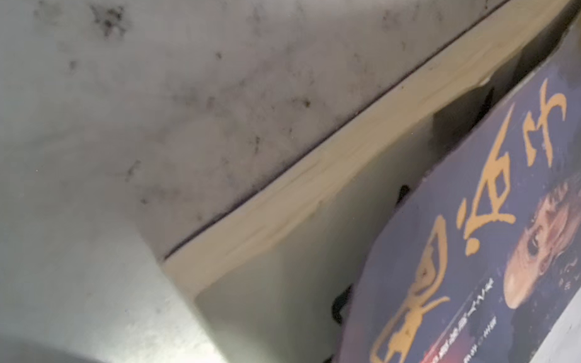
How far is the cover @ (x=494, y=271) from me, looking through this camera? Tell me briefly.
Close to 5.8 in.
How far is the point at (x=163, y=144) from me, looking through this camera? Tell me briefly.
Close to 3.7 in.
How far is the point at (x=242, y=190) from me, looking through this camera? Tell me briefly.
Close to 4.2 in.
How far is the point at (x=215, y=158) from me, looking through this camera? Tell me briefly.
Close to 4.0 in.
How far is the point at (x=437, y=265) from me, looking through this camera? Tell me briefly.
Close to 4.5 in.
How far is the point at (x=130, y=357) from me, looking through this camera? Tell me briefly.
Close to 4.0 in.
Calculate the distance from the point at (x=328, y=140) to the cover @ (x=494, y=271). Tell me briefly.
Looks like 3.2 in.
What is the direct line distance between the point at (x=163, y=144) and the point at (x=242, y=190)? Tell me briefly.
Best guess: 0.9 in.
